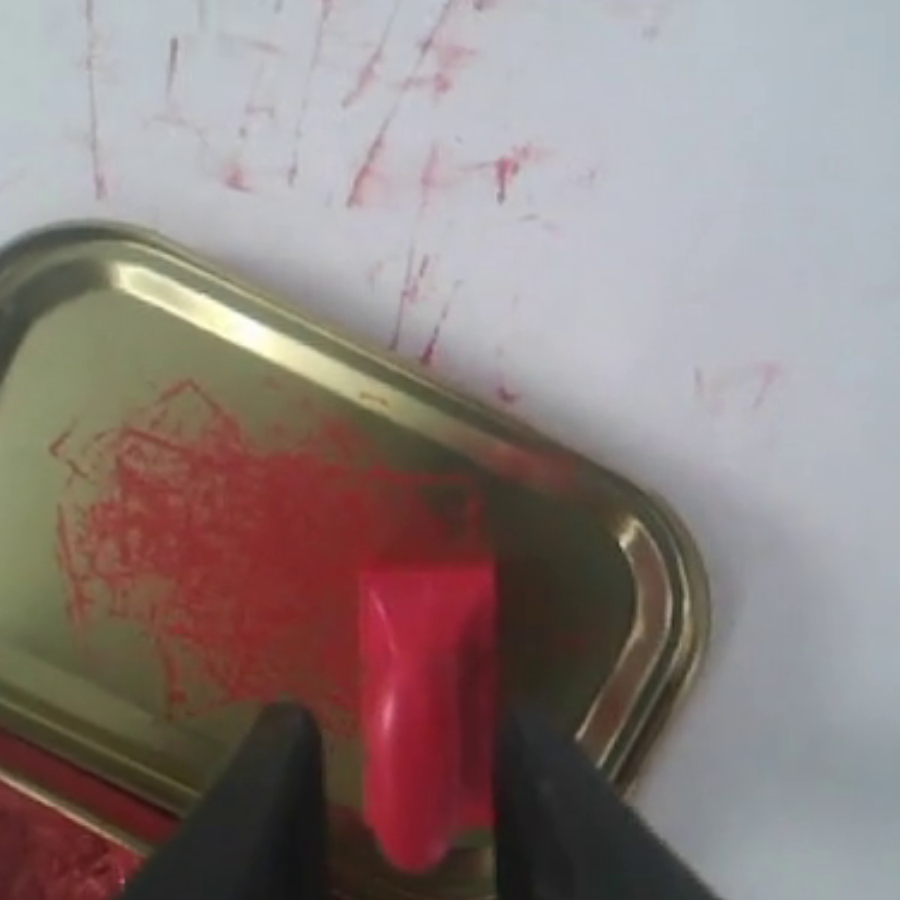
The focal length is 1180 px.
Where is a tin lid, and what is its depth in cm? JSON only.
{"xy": [140, 481], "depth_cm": 20.3}
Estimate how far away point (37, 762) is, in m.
0.20
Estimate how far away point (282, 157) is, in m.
0.20
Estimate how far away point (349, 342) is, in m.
0.20
